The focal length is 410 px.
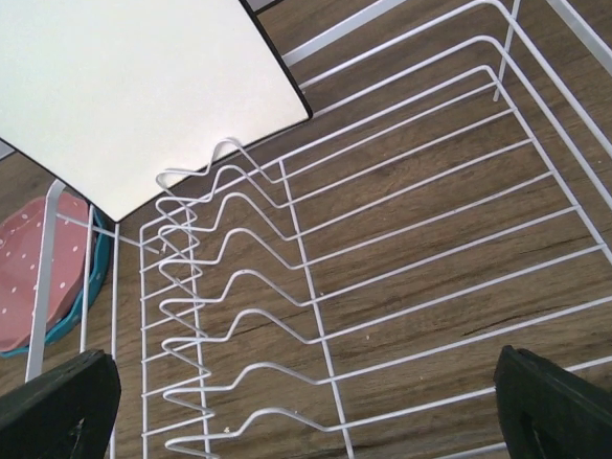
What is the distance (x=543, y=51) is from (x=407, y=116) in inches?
4.85

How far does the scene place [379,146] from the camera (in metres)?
0.38

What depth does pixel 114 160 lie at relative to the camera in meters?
0.34

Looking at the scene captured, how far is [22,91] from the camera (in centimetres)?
28.4

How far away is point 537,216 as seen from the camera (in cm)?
29.9

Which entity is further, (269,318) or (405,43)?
(405,43)

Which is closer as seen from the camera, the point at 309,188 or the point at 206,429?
the point at 206,429

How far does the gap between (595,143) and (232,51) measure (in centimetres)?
27.3

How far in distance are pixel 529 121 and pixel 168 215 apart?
348 mm

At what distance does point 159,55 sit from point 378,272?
0.23 metres

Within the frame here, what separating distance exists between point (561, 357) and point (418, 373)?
0.296ft

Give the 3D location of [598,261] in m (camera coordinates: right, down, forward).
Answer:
(0.195, 0.022, 0.273)

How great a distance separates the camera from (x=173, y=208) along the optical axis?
1.481ft

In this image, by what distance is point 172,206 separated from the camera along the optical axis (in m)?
0.45

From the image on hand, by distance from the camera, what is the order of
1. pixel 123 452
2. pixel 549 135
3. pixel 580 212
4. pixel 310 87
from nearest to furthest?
1. pixel 580 212
2. pixel 549 135
3. pixel 123 452
4. pixel 310 87

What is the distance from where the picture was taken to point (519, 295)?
0.933 feet

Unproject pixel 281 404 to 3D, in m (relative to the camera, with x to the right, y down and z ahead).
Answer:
(-0.019, 0.138, 0.321)

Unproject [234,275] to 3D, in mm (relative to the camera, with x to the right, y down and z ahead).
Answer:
(-67, 43, 381)

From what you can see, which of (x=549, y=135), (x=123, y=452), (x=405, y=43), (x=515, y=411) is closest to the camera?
(x=515, y=411)

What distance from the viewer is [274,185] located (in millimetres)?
404

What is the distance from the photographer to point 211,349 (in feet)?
1.20

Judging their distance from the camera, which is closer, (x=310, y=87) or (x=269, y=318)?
(x=269, y=318)

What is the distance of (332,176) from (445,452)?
23.8 cm
